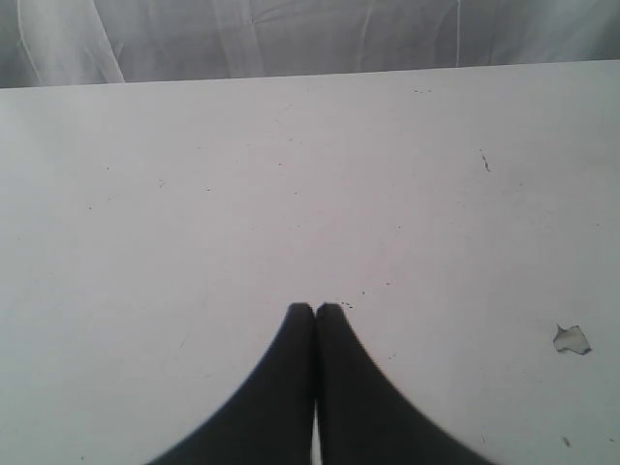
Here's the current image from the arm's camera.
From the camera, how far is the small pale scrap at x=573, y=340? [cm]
Close to 29.9 centimetres.
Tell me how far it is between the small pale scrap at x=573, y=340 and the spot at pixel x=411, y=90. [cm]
My estimate is 40.7 centimetres.
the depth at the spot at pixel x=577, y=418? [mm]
Estimated at 259 millimetres.
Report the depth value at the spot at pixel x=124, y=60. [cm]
I'd estimate 74.4 centimetres.
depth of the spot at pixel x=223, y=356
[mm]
About 308 millimetres.
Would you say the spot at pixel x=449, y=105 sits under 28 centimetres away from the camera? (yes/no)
No
